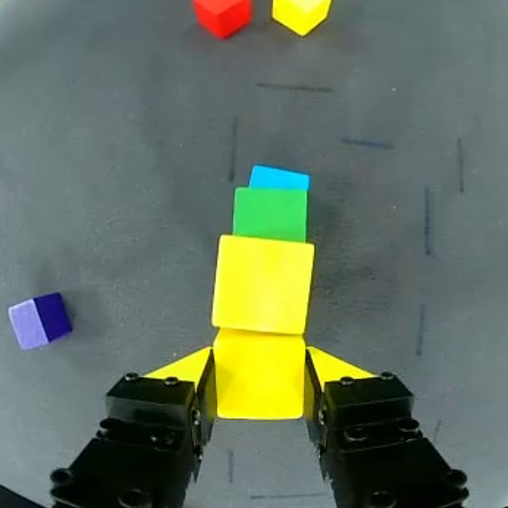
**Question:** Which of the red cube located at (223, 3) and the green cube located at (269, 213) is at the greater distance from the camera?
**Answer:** the red cube

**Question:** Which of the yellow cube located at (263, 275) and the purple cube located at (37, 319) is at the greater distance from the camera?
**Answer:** the purple cube

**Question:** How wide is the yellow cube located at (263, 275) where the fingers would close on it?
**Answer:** 1.2 inches

